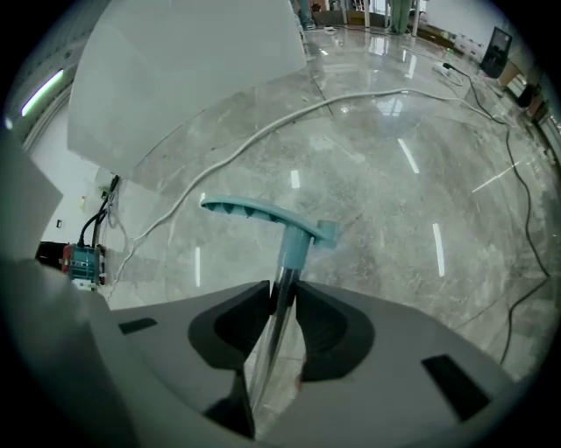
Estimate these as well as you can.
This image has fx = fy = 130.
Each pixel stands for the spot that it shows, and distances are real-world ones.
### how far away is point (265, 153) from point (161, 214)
13.2 inches

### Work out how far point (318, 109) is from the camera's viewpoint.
9.0 inches

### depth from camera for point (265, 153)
9.2 inches

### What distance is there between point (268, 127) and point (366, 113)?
8.1 inches

